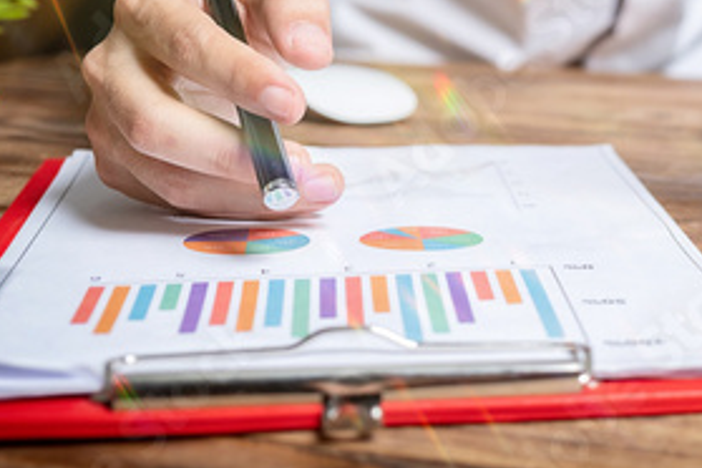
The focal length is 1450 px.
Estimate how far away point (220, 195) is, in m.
0.495
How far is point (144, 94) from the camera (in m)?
0.494
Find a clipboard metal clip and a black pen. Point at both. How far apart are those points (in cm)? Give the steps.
Clipboard metal clip: pixel (345, 373), depth ≈ 38.5 cm
Black pen: pixel (232, 23), depth ≈ 51.2 cm
Difference in the image plane ≈ 11.3 cm
Depth difference = 51.2 - 38.5 = 12.7 cm
Total distance = √(difference in the image plane² + depth difference²) = √(11.3² + 12.7²) = 17.0 cm
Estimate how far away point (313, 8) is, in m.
0.520
